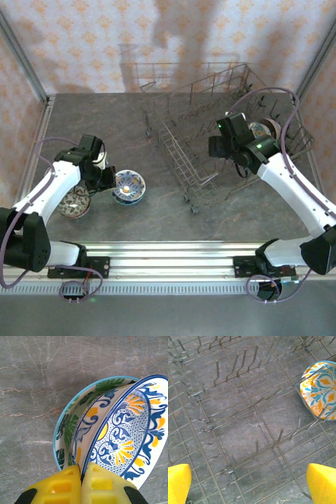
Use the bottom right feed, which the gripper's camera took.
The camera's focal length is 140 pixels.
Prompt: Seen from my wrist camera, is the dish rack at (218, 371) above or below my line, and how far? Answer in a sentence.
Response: In the wrist view, the vertical jog that puts the tool tip in line with the dish rack at (218, 371) is 2.6 centimeters up.

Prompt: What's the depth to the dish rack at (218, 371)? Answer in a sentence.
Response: The camera is separated from the dish rack at (218, 371) by 37.4 centimeters.

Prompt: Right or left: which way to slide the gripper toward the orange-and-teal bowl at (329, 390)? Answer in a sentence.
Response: To bring the tool in line with the orange-and-teal bowl at (329, 390), nudge it right.

